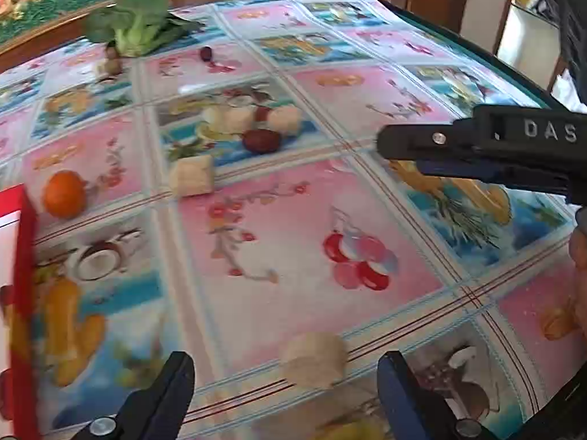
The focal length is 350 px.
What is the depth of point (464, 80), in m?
0.355
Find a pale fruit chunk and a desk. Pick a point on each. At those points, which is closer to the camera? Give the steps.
Pale fruit chunk: pixel (313, 358), depth ~ 15.7 cm
Desk: pixel (310, 212), depth ~ 21.6 cm
Compare the depths: 15.7 < 21.6
Answer: pale fruit chunk
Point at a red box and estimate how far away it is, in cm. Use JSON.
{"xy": [27, 258], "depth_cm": 18.4}
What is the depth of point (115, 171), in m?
0.246
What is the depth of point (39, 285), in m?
0.185
